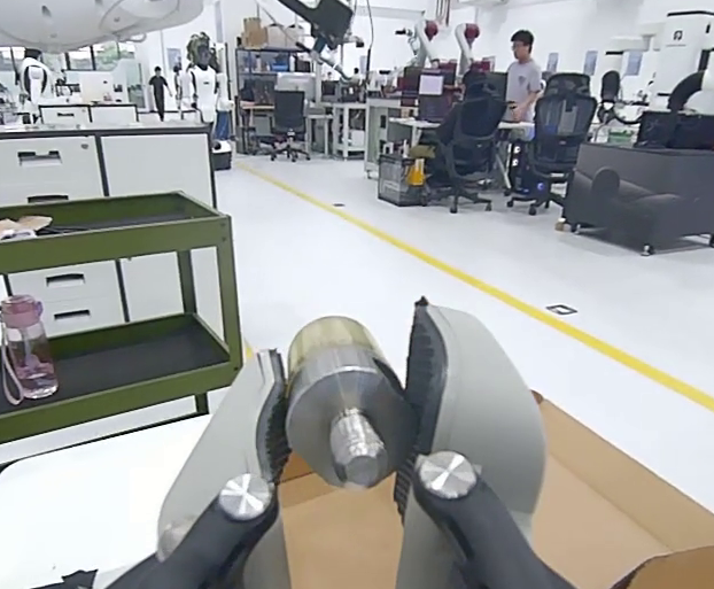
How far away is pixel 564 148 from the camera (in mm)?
4441

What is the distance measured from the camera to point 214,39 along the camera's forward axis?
5888 millimetres

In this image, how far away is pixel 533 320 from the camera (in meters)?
2.49

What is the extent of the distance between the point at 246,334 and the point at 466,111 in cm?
301.5

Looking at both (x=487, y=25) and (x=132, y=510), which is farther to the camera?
(x=487, y=25)

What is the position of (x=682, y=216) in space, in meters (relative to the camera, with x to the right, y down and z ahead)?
(1.990, -0.482, 3.361)

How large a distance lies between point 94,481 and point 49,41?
0.46m

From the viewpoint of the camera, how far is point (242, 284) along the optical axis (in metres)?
2.98

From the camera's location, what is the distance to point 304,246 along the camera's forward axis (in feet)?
11.79

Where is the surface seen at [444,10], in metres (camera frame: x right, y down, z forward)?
(0.986, -3.257, 6.612)

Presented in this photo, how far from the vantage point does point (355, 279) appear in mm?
3024

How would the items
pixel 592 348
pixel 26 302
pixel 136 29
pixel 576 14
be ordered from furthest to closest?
1. pixel 576 14
2. pixel 592 348
3. pixel 26 302
4. pixel 136 29

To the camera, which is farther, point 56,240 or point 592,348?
point 592,348

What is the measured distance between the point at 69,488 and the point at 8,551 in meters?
0.10

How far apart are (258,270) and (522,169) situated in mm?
2642

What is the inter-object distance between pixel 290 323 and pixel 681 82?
2800mm

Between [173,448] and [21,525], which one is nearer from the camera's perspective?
[21,525]

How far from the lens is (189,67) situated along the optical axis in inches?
222.47

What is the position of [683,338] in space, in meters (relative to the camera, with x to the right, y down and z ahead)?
(1.406, 0.187, 2.319)

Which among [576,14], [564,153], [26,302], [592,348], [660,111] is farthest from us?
[576,14]

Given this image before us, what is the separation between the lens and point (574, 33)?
20.085ft

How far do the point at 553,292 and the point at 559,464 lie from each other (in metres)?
2.34

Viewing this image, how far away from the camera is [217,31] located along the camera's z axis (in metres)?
5.83
